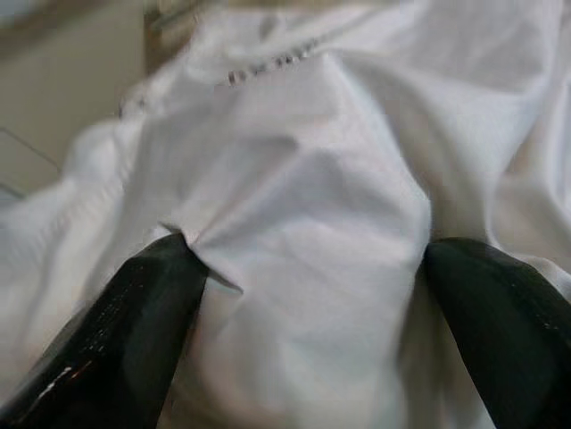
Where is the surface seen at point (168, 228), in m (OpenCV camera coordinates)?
(-0.036, 0.004, 0.109)

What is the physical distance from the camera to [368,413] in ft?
0.26

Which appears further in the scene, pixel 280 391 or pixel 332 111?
pixel 332 111

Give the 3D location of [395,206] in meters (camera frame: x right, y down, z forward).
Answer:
(0.027, -0.002, 0.091)

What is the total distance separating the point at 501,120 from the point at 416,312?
0.182 ft

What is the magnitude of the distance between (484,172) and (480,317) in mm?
38

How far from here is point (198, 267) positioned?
8.7 centimetres

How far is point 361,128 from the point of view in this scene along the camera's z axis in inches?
3.85

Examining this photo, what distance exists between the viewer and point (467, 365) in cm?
7.8

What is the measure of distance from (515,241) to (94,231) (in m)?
0.14

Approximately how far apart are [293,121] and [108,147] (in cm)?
10.3

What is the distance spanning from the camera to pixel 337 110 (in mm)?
99

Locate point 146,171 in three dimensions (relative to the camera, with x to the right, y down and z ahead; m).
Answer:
(-0.056, -0.018, 0.145)

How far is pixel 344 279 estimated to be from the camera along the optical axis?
86 mm

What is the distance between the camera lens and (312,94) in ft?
0.34

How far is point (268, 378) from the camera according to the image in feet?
0.25

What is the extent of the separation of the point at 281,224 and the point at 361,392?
0.04 m

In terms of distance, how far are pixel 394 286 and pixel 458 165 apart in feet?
0.12

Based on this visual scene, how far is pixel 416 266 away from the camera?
93mm

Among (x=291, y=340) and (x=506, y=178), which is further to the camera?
(x=506, y=178)
